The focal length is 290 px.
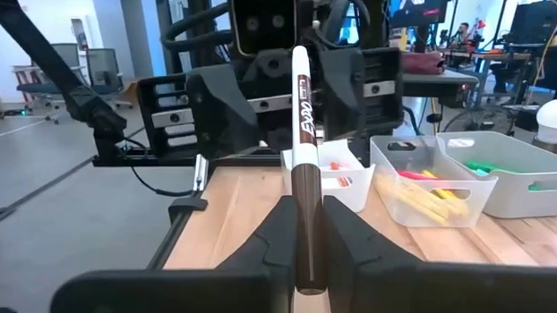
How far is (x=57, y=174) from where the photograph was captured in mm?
2490

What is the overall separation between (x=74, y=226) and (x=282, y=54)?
83.15 inches

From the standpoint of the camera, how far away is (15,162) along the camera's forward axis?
9.086 ft

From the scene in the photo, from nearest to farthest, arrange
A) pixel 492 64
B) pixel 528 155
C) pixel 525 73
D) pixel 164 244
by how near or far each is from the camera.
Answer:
pixel 164 244 → pixel 528 155 → pixel 525 73 → pixel 492 64

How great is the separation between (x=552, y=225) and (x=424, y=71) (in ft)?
2.017

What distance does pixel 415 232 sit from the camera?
0.417 meters

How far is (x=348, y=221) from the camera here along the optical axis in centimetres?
8.3

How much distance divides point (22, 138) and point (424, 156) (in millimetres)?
4397

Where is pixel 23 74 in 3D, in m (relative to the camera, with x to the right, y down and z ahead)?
(-3.592, -1.155, 4.074)

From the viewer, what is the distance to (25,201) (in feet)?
6.877

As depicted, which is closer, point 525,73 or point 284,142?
point 284,142

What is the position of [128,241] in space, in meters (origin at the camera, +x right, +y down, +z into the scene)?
(-0.867, 0.489, 1.663)

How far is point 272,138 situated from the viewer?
0.219m

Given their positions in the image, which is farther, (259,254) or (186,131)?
(186,131)

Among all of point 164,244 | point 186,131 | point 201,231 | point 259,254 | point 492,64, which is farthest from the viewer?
point 492,64

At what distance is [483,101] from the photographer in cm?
394.4

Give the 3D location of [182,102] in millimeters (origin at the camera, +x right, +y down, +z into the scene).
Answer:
(-66, -37, 200)

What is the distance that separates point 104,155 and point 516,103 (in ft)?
15.139

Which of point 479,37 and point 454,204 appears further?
point 479,37

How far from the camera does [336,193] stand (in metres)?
0.441

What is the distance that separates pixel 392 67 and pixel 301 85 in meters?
0.099

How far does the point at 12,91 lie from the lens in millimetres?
4129

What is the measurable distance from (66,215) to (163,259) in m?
2.009
